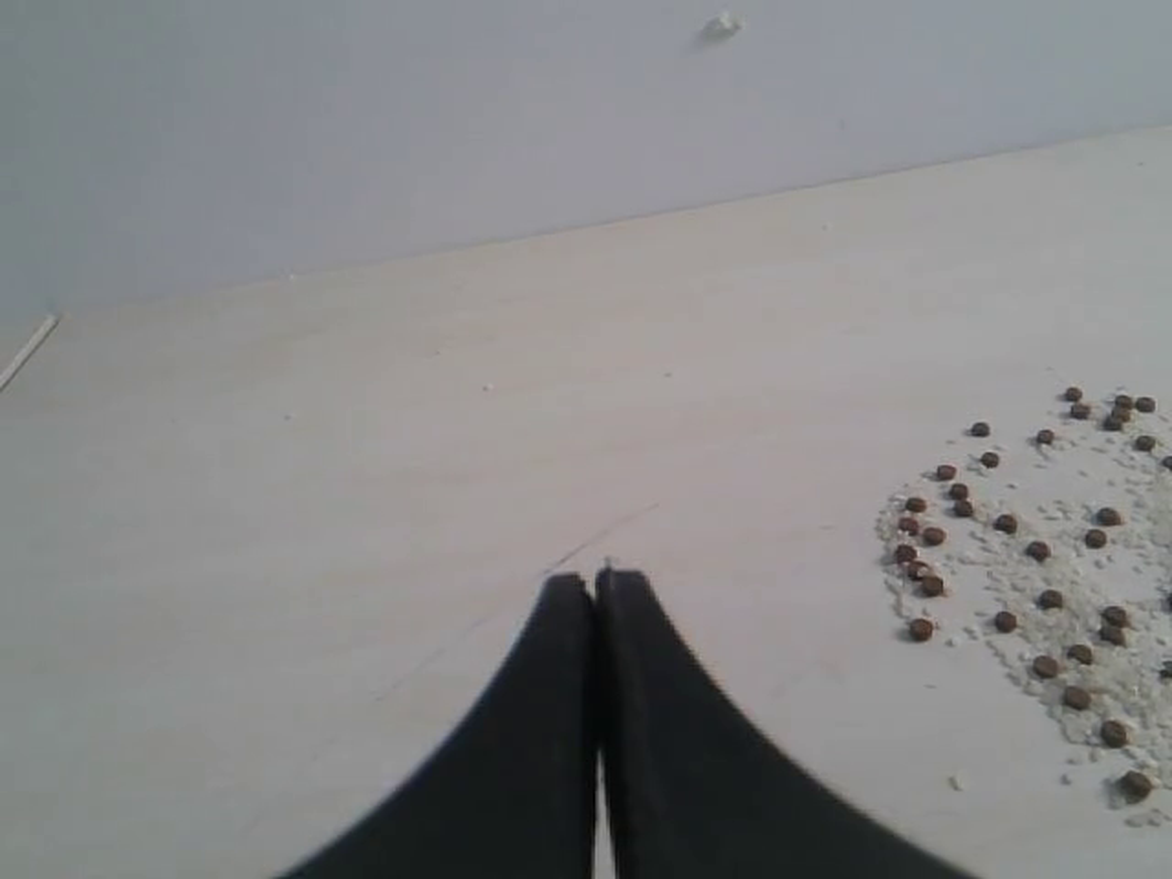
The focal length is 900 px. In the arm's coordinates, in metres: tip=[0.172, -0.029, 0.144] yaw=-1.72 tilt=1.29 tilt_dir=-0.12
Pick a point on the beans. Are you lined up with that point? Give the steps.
Beans: at (1033, 550)
Going straight down, the gripper lands: below the image
Offset right in the image ≈ 0.159 m
Offset up in the image ≈ 0.176 m
Image right, in the arm's axes = (cos(yaw), sin(yaw)) = (cos(-1.72), sin(-1.72)) = (-0.149, -0.989)
Image up, in the arm's axes = (-sin(yaw), cos(yaw)) = (0.989, -0.149)
Move = offset right × image right + offset up × image up = 0.159 × (-0.149, -0.989) + 0.176 × (0.989, -0.149) = (0.150, -0.183) m
Target = tip + move = (0.172, -0.029) + (0.150, -0.183) = (0.322, -0.212) m
Distance to move = √(0.150² + (-0.183)²) = 0.237 m
Lined up (within 0.02 m)? 0.237 ≥ 0.02, so no
